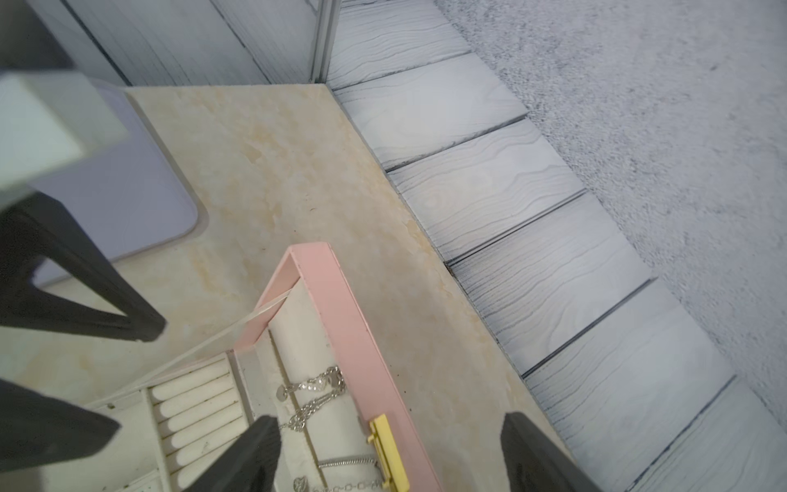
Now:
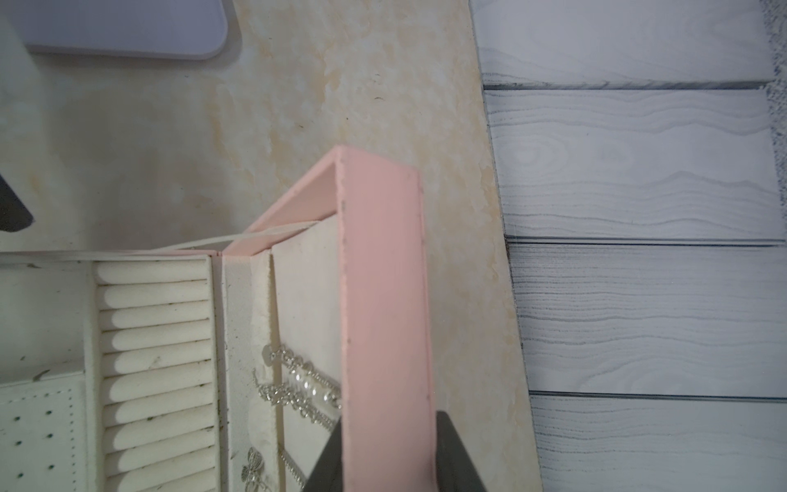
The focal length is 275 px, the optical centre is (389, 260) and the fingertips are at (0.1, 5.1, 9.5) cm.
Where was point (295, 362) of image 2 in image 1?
[304, 382]
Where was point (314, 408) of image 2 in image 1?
[324, 395]
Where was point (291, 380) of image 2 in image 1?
[305, 396]
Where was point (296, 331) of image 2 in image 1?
[299, 367]
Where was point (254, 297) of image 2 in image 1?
[267, 367]
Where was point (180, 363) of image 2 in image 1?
[224, 442]
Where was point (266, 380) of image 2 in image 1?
[290, 415]
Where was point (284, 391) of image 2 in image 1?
[303, 411]
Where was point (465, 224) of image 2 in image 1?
[409, 266]
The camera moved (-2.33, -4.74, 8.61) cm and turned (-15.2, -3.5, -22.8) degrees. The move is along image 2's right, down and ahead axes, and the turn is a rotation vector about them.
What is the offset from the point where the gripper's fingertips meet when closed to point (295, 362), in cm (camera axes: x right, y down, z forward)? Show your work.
Same point in image 1: (304, 382)
Lens distortion: small
Corrected for the turn = (304, 382) rotated by (15.2, 3.5, 22.8) degrees = (303, 268)
Disparity in y = 268 - 362 = -94 px
Pixels from centre = 268 - 260 = 8 px
Depth = (focal length × move down - pixels from centre × move ahead) / disparity = (275 × (-4.74) - 8 × 8.61) / (-94) = (-1303.5 - 68.88) / (-94) = -1372.38 / (-94) = 14.6 cm
Right of the camera ≈ -5.0 cm
Down from the camera ≈ 5.0 cm
From the fingertips = (right, down, depth) - fingertips = (-5.0, 5.0, 14.6) - (0.1, 5.1, 9.5) = (-5.1, -0.1, 5.1) cm
Between the fingers? no
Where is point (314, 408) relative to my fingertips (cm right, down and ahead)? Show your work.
Same point in image 1: (324, 395)
Lens distortion: small
Corrected for the turn = (324, 395) rotated by (15.2, 3.5, 22.8) degrees = (316, 285)
Disparity in y = 285 - 408 = -123 px
Pixels from centre = 285 - 260 = 25 px
Depth = (focal length × move down - pixels from centre × move ahead) / disparity = (275 × (-4.74) - 25 × 8.61) / (-123) = (-1303.5 - 215.25) / (-123) = -1518.75 / (-123) = 12.3 cm
Right of the camera ≈ -3.4 cm
Down from the camera ≈ 6.2 cm
From the fingertips = (right, down, depth) - fingertips = (-3.4, 6.2, 12.3) - (0.1, 5.1, 9.5) = (-3.5, 1.1, 2.8) cm
Between the fingers? no
